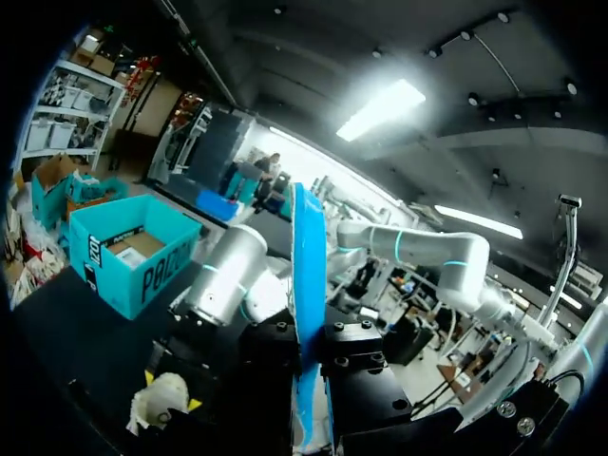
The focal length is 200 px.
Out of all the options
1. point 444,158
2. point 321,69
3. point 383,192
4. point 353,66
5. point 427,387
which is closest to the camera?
point 427,387

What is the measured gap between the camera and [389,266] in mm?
2097

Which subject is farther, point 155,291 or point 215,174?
point 215,174

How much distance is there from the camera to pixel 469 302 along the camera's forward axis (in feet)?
1.130

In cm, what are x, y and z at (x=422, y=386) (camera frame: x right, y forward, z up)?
(132.1, 157.0, -178.3)

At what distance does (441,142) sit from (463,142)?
410mm

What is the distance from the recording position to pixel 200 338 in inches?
10.93

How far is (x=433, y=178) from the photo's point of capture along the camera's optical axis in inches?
146.05

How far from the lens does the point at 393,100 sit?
5.125 ft

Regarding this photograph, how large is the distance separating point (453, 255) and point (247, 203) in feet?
6.336

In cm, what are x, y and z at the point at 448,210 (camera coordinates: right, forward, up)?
(348.8, 415.3, 59.6)

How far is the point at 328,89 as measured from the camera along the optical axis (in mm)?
2891

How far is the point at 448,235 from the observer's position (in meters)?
0.431

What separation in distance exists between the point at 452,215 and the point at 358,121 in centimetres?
362.9

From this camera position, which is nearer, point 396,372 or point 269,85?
point 396,372

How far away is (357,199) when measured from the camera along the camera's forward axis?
144.8 cm

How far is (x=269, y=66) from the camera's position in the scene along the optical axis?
2.803 metres

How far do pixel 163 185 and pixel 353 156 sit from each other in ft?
14.438

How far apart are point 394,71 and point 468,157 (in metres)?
1.733

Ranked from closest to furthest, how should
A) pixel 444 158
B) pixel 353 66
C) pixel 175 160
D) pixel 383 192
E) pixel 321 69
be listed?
pixel 353 66 → pixel 321 69 → pixel 444 158 → pixel 175 160 → pixel 383 192

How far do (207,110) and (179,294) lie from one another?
4.170 m

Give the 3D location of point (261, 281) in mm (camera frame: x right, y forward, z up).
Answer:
(-99, 399, -98)

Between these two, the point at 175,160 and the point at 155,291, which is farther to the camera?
the point at 175,160
